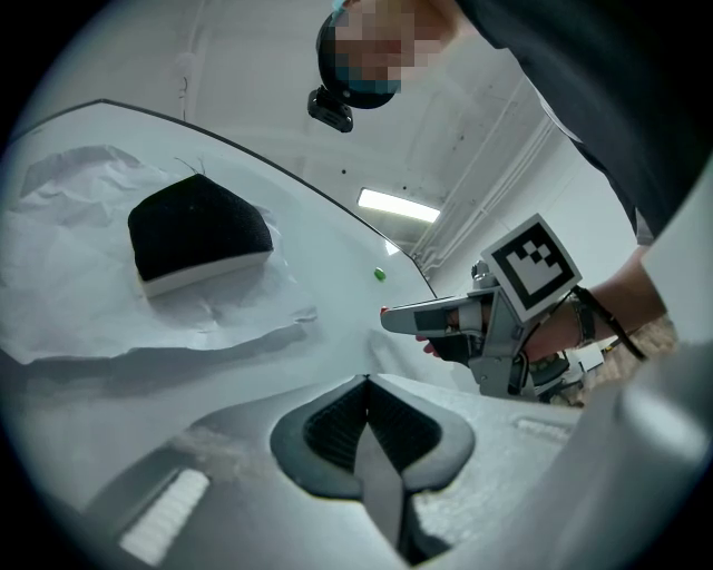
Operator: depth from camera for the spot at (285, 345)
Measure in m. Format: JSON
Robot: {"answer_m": 0.125}
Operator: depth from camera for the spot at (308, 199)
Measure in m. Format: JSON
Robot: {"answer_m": 0.336}
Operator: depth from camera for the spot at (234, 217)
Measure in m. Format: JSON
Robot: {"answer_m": 0.110}
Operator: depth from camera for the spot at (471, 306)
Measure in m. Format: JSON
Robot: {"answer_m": 0.131}
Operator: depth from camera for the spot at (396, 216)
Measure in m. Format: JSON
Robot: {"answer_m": 2.810}
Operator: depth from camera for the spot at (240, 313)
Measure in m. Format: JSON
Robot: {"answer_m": 0.109}
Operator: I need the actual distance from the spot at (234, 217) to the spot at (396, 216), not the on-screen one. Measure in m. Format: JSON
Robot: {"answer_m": 3.056}
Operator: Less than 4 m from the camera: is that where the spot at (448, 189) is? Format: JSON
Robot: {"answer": true}
